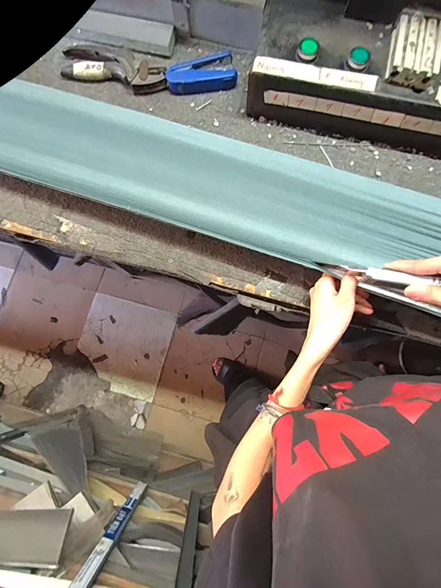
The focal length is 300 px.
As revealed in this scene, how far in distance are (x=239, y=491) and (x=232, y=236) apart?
12.15 inches

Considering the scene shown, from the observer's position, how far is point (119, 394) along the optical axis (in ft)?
4.215

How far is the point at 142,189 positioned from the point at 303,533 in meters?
0.416

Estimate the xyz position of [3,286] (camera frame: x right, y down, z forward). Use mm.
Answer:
(-1000, -32, 1375)

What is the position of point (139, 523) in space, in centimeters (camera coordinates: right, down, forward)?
(-17.9, 50.9, 66.2)

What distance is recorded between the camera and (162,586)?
52.5cm

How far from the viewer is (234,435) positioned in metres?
0.493

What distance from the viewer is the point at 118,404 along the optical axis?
4.200ft

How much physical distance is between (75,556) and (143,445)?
593mm

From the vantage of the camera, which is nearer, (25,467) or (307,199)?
(307,199)

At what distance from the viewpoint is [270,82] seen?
0.425m

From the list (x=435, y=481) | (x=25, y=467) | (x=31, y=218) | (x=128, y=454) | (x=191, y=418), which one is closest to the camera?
(x=435, y=481)

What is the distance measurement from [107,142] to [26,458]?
0.837 metres

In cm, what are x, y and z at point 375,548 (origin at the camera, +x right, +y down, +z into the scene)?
(8.6, 14.2, 16.7)

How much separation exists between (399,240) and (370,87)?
0.690ft

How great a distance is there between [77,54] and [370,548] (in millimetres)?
721

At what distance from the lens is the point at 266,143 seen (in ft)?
1.588

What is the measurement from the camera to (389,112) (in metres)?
0.422

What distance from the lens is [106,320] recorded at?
1350mm

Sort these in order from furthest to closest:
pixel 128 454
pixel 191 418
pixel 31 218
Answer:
pixel 191 418 → pixel 128 454 → pixel 31 218

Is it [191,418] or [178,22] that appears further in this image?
[191,418]

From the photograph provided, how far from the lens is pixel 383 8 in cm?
43.2

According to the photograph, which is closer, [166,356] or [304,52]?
[304,52]
